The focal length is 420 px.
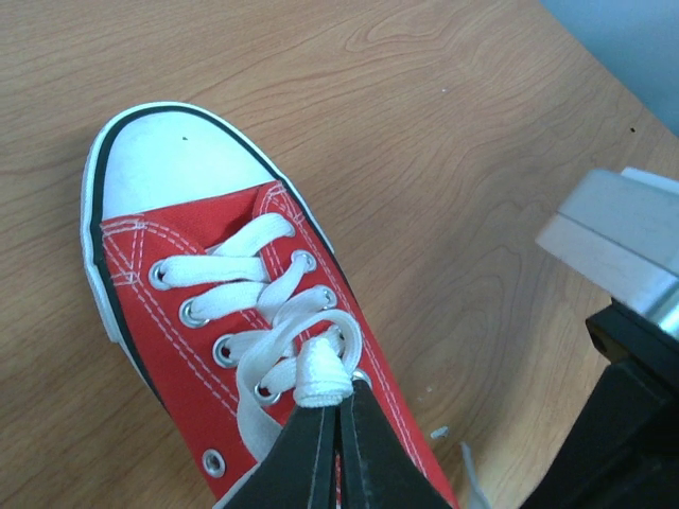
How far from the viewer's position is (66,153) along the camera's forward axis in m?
0.180

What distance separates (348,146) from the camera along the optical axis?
0.250m

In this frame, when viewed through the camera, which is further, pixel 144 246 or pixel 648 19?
pixel 648 19

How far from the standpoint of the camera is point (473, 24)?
38.3 centimetres

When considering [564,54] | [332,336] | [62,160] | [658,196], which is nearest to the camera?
[658,196]

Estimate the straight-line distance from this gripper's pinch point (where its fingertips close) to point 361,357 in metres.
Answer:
0.039

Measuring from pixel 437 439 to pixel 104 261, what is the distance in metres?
0.158

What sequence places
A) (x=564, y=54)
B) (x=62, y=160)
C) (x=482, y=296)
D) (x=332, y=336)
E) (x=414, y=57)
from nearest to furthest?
(x=332, y=336)
(x=62, y=160)
(x=482, y=296)
(x=414, y=57)
(x=564, y=54)

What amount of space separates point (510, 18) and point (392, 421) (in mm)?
447

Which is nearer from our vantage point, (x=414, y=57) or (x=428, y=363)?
(x=428, y=363)

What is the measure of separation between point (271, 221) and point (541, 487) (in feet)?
0.402

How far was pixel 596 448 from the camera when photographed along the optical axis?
120 millimetres

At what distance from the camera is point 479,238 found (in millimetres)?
260

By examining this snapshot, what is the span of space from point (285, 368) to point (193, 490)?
64 mm

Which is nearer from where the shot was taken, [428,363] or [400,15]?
[428,363]

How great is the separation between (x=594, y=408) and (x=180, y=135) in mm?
166

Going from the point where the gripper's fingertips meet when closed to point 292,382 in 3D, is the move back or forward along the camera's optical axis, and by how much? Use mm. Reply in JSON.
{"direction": "forward", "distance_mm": 29}

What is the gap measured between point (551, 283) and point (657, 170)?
0.797 ft

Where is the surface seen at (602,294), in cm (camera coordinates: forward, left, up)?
(28.5, -18.5, -2.6)

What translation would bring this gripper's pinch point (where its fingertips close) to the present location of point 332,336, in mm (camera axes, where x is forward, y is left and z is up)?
(37, 2, 9)

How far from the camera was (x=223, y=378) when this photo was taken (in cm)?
12.2

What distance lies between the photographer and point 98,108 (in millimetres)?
195

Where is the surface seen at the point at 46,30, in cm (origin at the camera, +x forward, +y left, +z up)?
(20.3, 14.3, 11.2)

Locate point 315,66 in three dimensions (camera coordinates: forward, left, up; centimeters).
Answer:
(27.0, 1.3, 12.4)

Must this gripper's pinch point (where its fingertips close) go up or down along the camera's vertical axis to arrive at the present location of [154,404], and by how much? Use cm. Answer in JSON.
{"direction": "down", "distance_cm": 2.0}

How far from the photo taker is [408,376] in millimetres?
199

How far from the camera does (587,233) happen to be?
0.302ft
